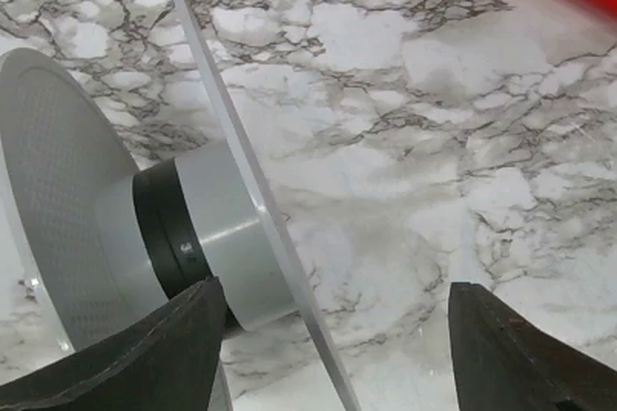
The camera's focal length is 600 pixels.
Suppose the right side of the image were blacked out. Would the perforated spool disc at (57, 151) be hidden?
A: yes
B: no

B

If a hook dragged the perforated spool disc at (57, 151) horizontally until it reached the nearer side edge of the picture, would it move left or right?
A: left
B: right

A

